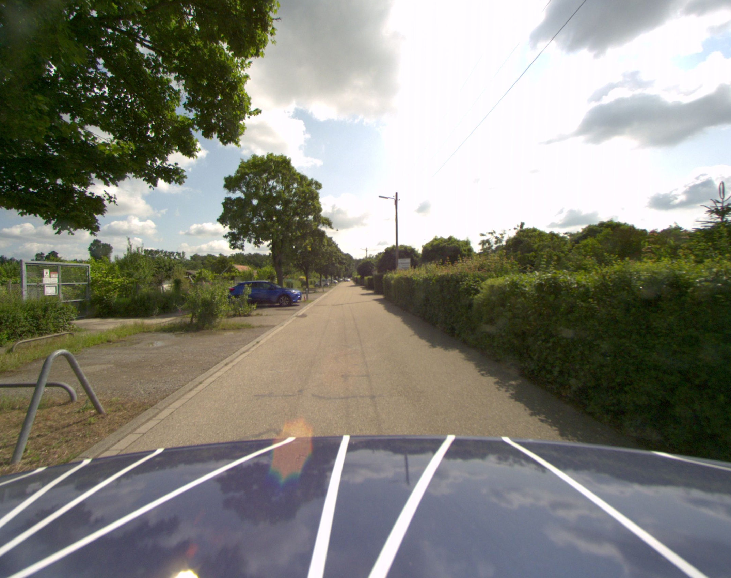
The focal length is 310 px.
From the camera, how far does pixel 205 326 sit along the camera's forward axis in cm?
986

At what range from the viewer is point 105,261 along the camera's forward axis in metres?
18.0

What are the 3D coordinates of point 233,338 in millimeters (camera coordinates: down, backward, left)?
(1616, -10054, 4417)

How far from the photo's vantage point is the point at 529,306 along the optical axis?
5012 mm

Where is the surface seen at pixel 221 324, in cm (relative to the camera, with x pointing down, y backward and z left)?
(120, -1014, 485)

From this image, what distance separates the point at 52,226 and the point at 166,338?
6.25 m

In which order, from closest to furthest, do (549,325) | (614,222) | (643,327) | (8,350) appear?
(643,327) < (549,325) < (8,350) < (614,222)

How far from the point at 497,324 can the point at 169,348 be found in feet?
25.6

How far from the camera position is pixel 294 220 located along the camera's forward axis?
63.2ft

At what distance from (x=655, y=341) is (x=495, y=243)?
55.0 ft

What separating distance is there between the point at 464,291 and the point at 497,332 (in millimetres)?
1750

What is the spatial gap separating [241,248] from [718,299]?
2136 cm

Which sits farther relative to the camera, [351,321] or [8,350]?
[351,321]

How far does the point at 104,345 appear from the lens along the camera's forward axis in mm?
7788

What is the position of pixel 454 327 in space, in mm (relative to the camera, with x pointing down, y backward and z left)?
(980, -8072, -2238)

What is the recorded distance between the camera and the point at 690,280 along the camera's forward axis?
308 centimetres

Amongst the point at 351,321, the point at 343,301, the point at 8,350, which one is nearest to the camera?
the point at 8,350

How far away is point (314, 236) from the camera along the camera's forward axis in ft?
65.3

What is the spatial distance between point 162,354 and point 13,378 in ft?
8.01

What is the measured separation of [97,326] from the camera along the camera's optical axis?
454 inches

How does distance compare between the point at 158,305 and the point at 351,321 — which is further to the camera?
the point at 158,305

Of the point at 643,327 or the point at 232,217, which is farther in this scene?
the point at 232,217

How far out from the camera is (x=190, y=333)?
31.5 ft
